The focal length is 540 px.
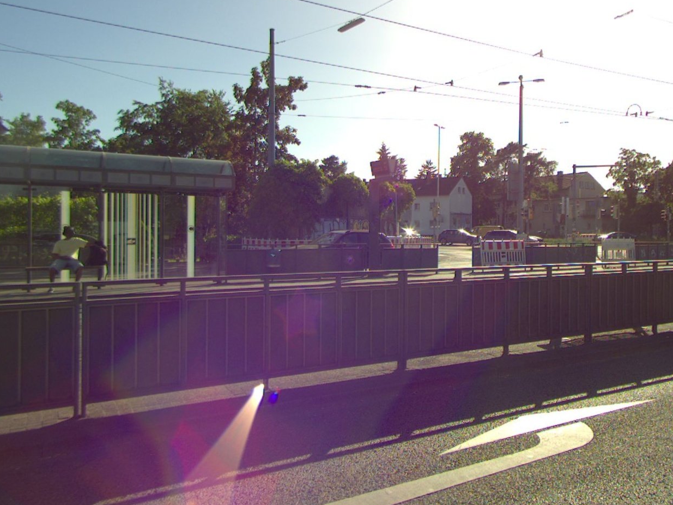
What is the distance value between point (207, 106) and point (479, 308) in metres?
46.5

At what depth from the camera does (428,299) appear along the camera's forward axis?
5.52 metres

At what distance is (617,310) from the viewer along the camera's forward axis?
6.99 meters

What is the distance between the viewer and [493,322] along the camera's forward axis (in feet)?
19.5

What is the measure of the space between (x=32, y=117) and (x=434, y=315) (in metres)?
55.2

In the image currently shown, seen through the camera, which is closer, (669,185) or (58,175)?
(58,175)

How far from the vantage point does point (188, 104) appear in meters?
50.0

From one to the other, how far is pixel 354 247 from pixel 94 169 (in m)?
7.35

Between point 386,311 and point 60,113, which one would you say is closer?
point 386,311

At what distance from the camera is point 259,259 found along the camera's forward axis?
578 inches

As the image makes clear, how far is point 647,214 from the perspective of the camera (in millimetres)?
63999

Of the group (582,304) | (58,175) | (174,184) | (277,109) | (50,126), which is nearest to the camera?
(582,304)

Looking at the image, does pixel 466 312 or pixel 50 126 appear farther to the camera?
pixel 50 126

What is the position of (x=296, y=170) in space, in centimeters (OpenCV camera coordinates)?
(-181, -363, 2470)

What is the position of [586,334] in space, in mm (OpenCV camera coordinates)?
(3177, 995, 6705)

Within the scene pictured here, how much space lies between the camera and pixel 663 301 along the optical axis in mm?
7450

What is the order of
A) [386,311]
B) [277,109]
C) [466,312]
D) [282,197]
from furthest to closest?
1. [277,109]
2. [282,197]
3. [466,312]
4. [386,311]

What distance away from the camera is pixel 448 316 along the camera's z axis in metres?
5.70

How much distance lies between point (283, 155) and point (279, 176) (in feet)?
16.3

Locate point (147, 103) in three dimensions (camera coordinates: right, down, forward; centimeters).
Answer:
(-1862, -1417, 5376)

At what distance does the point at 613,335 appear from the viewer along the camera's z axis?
681cm

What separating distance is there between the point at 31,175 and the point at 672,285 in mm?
11564

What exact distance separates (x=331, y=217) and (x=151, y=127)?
31281 mm
